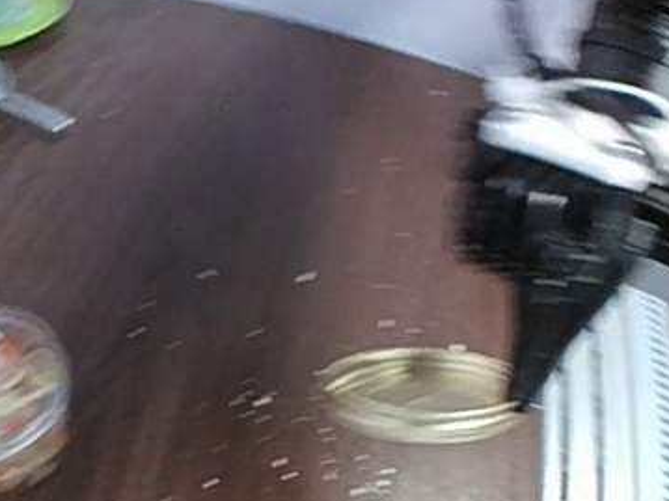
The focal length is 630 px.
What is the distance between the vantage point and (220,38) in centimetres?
63.4

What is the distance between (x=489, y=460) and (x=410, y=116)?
0.351m

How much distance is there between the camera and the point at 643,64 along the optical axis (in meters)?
0.197

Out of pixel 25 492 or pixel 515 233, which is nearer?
pixel 515 233

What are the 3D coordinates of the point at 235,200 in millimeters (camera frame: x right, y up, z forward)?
(-75, 39, 475)

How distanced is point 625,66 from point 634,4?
0.023 m

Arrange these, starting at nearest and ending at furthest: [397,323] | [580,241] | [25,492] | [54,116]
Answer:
[580,241] < [25,492] < [397,323] < [54,116]

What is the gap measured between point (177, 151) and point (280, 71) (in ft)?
0.543

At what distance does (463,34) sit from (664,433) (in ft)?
1.634

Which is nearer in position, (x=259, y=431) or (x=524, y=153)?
(x=524, y=153)

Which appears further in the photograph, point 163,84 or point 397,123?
point 397,123

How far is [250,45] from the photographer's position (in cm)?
63.4

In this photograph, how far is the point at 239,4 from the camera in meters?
0.698

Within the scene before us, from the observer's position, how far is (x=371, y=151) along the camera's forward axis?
0.553 m

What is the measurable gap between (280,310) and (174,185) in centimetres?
13.8

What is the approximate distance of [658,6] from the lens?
18.6 cm

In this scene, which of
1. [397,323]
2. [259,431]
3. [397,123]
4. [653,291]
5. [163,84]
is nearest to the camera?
[259,431]

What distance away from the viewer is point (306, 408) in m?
0.371

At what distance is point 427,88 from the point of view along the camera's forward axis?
0.652 metres

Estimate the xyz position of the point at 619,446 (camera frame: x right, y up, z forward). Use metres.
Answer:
(0.206, -0.133, 0.403)

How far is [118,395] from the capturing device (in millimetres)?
347

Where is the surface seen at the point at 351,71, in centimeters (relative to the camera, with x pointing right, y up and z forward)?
(1.9, 18.7, 64.0)

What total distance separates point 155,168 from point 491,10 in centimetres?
44.1
